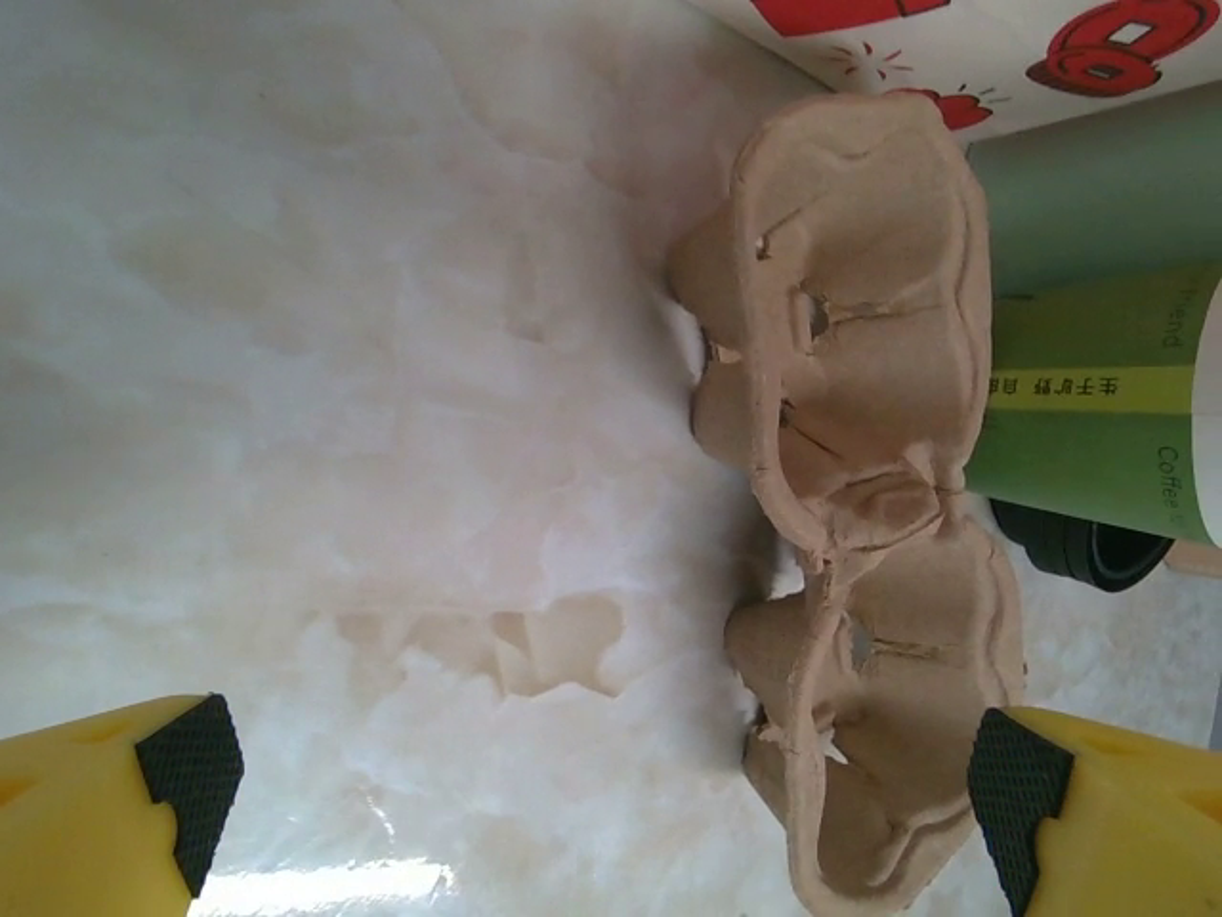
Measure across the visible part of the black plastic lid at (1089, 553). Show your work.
Real size ~ 6.5 cm
Endpoints: (1007, 535), (1154, 568)
Apparent size = sqrt((1154 - 1007)**2 + (568 - 535)**2) = 151 px
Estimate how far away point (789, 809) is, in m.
0.184
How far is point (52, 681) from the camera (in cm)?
12.6
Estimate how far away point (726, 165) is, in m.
0.209
